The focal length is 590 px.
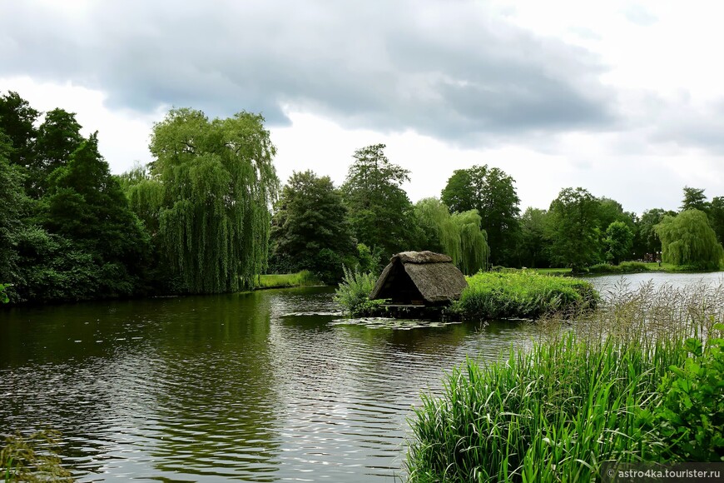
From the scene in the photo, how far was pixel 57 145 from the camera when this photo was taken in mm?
34250

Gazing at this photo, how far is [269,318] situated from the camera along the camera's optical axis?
64.4 feet

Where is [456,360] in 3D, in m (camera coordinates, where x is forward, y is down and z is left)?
(10.95, 2.19, -1.74)

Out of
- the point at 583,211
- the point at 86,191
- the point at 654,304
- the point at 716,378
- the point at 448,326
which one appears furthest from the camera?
the point at 583,211

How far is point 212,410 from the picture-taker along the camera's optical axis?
25.8ft

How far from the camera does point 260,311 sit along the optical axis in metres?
22.2

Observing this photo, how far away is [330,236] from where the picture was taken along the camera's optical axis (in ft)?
144

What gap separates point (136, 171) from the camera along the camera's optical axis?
4197 cm

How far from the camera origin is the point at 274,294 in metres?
31.8

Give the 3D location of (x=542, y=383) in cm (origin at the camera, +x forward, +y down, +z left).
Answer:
(527, 126, -160)

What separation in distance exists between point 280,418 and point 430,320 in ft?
37.6

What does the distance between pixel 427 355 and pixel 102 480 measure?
7.35 m

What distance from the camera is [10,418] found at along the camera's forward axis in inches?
296

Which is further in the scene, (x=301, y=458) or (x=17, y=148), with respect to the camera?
(x=17, y=148)

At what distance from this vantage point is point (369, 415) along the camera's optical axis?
7406mm

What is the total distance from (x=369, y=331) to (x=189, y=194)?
1651 cm

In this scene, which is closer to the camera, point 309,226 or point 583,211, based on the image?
point 309,226

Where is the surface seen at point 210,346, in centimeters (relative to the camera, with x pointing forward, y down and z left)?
(1366, 241, 350)

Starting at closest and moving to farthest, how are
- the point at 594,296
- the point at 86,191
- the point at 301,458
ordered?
the point at 301,458 → the point at 594,296 → the point at 86,191

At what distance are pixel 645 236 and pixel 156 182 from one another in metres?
66.3

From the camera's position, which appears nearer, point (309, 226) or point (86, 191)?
point (86, 191)

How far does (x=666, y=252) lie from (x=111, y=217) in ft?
152

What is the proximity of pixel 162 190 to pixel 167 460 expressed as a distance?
2635 centimetres
